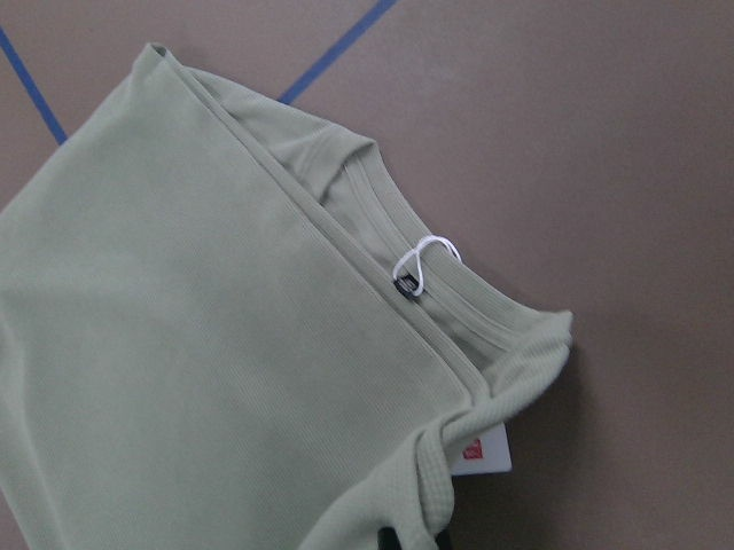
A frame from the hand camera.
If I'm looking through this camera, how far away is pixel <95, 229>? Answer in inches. 16
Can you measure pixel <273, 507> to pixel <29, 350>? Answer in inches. 9
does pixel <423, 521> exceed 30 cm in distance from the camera Nope
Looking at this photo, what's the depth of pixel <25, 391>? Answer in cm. 39
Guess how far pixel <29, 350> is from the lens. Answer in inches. 16
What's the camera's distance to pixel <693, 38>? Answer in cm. 29
